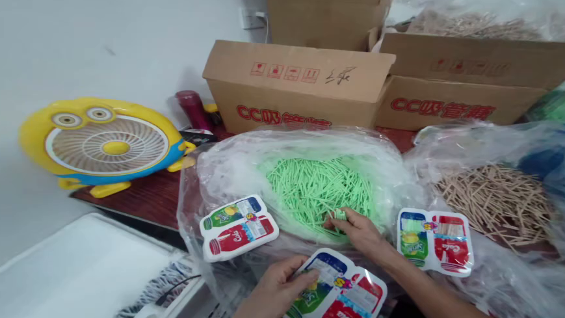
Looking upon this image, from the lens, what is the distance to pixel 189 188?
51.8 centimetres

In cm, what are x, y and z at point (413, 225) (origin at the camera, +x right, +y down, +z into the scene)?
(25.5, 17.1, 37.7)

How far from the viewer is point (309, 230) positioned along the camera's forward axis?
420 mm

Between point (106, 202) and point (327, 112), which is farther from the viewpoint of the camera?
point (106, 202)

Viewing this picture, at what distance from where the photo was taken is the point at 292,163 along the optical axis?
1.734ft

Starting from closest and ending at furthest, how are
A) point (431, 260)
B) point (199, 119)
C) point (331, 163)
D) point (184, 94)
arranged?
point (431, 260) < point (331, 163) < point (184, 94) < point (199, 119)

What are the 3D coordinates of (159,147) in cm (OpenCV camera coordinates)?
(-30.3, -4.1, 55.9)

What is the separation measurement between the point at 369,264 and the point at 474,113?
0.682 m

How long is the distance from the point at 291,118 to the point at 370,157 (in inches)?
10.04

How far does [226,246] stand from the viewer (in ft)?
1.376

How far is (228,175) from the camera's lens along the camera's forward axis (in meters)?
0.500

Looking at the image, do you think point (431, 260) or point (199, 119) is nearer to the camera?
point (431, 260)

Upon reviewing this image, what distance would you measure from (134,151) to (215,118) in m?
0.340

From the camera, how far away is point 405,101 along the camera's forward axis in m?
0.624

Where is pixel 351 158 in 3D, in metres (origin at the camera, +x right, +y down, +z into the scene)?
(0.178, -0.003, 0.505)

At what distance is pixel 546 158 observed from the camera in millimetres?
418

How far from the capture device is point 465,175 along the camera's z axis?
0.452m

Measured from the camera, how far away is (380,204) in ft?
1.373

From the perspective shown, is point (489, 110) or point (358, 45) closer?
point (489, 110)

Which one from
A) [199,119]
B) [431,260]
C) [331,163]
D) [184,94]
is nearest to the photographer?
[431,260]

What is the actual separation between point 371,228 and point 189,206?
0.413m

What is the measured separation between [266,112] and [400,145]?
471 millimetres

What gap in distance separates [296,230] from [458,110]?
69.4 cm
